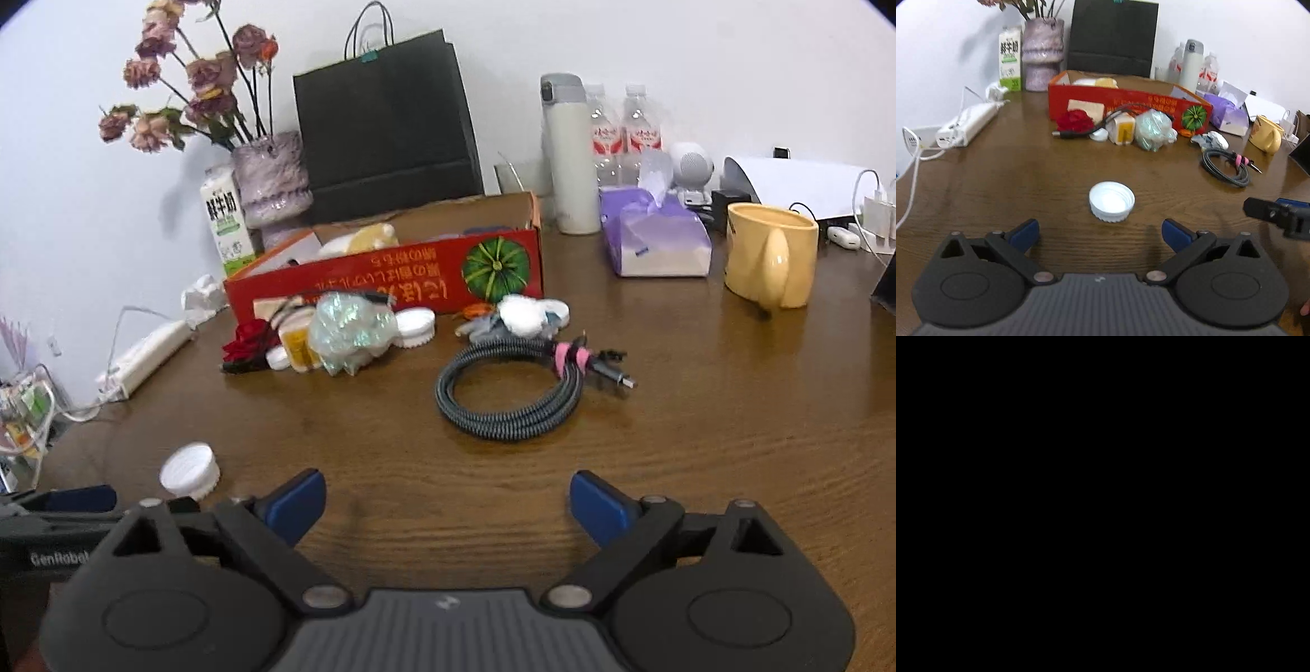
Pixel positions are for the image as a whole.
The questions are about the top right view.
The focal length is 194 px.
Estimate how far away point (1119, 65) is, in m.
0.512
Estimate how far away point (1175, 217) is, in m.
0.182
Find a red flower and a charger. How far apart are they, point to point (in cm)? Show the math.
Red flower: at (1074, 121), depth ≈ 28.5 cm
Charger: at (1122, 131), depth ≈ 28.0 cm
Offset in the image plane ≈ 7.3 cm
Depth offset = 28.5 - 28.0 = 0.5 cm
Distance = √(offset in the image plane² + depth offset²) = √(7.3² + 0.5²) = 7.3 cm
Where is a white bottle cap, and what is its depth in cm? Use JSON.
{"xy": [1111, 204], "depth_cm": 16.8}
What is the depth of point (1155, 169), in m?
0.248
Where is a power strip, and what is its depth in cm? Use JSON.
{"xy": [966, 126], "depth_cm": 25.2}
